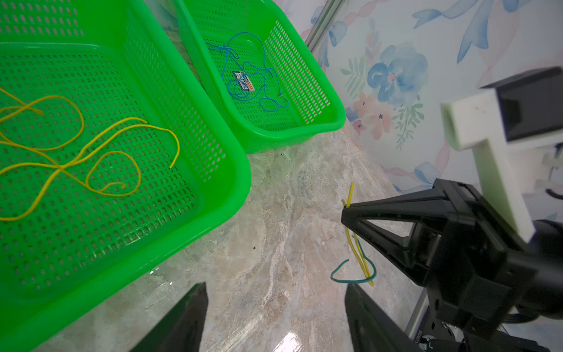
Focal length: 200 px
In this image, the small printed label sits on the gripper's left.
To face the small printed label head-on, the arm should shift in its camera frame up.
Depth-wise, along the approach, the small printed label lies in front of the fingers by 42.3 centimeters.
